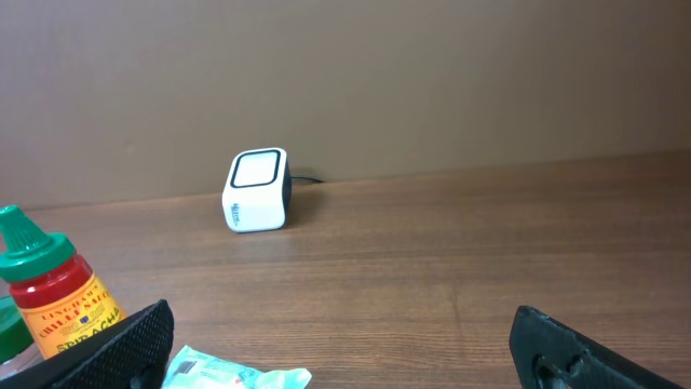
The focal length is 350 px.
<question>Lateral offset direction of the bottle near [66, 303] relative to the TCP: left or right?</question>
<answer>left</answer>
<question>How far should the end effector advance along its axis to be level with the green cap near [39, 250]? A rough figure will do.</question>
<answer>around 12 centimeters</answer>
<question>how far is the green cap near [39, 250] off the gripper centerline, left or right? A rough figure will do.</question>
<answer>left: 20 centimeters</answer>
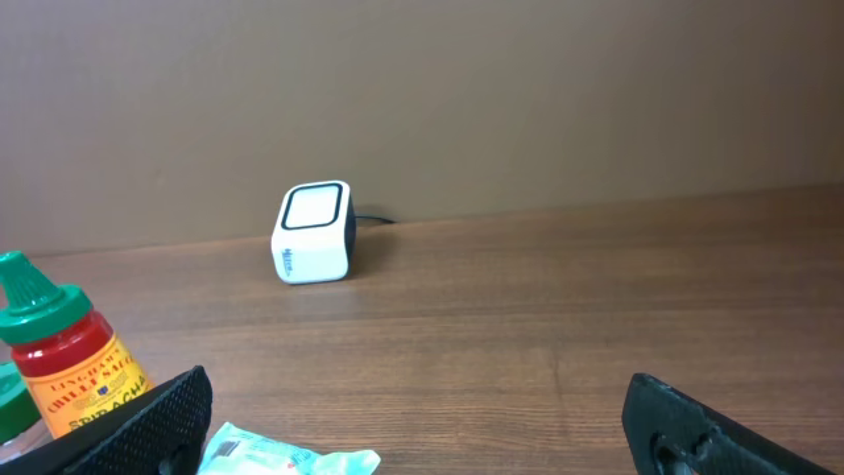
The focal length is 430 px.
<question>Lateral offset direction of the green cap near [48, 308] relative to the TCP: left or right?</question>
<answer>left</answer>
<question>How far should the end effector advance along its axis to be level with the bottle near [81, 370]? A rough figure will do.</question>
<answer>around 11 centimeters</answer>
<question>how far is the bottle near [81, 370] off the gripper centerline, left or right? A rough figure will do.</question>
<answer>left: 19 centimeters</answer>
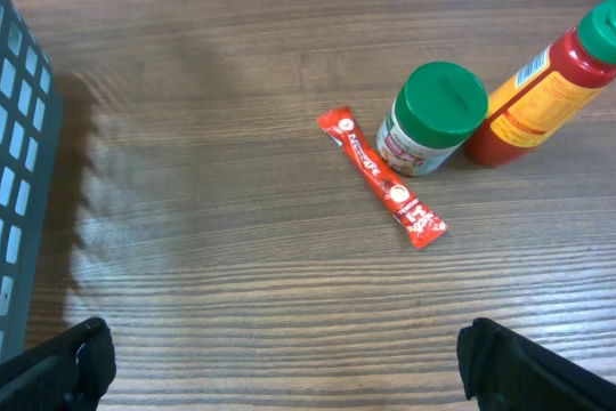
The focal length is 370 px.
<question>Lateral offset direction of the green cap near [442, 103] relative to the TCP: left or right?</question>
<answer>right</answer>
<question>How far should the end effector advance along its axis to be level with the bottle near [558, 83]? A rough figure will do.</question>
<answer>around 20 centimeters</answer>
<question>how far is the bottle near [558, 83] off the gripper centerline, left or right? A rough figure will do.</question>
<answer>right: 19 centimeters</answer>
